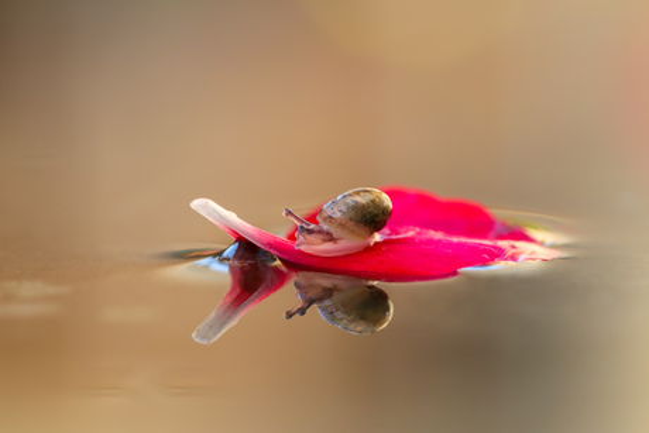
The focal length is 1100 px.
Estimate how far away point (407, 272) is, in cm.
10.7
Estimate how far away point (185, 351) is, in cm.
8.9
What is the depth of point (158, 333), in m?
0.093
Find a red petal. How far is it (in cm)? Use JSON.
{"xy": [409, 250], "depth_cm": 11.1}
